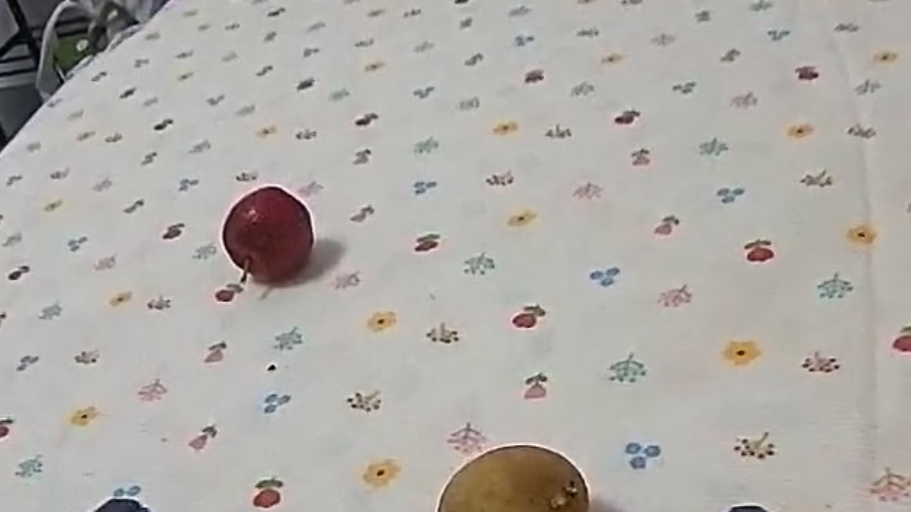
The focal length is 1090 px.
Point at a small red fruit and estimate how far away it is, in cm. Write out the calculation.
Position in the image: (267, 234)
Edge pixels: (240, 198), (299, 272)
Size in pixels = √((299 − 240)² + (272 − 198)²) = 95 px
True size ≈ 2.5 cm
Depth = focal length × true size ÷ size in pixels = 1090 × 2.5 ÷ 95 = 28.7 cm
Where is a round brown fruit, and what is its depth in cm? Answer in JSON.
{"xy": [517, 508], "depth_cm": 18.6}
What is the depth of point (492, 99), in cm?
34.3
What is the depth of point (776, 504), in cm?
19.2
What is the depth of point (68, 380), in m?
0.284
